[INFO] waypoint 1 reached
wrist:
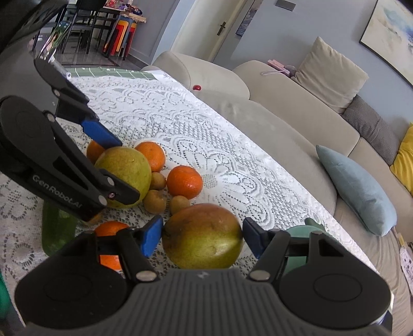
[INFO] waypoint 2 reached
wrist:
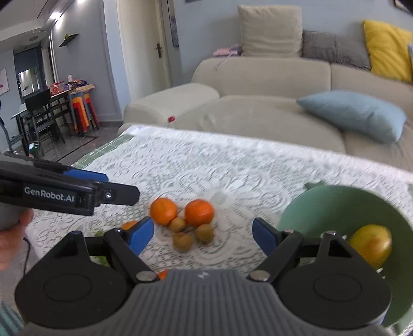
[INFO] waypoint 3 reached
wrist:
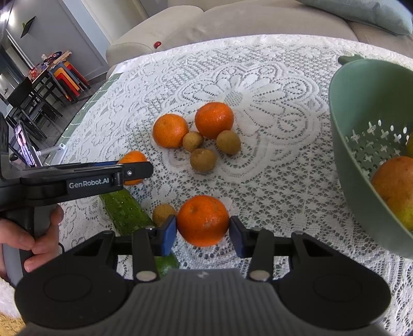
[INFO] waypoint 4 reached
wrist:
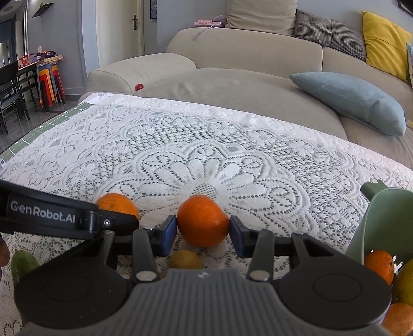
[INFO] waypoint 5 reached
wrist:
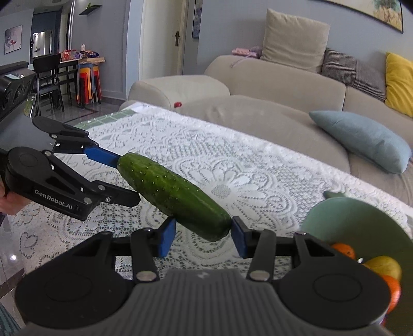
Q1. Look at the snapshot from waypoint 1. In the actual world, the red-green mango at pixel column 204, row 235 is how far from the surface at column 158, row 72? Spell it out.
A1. thirty inches

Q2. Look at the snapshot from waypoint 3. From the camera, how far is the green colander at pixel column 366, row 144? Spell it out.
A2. six inches

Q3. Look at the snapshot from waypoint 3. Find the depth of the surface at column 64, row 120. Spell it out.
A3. seventy-nine inches

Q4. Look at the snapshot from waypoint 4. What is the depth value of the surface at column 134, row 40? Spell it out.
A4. eighty-seven inches

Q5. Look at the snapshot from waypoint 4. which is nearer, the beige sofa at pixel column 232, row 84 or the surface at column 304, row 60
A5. the beige sofa at pixel column 232, row 84

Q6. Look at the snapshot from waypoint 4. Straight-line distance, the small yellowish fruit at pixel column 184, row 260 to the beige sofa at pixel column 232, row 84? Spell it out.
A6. twenty-four inches

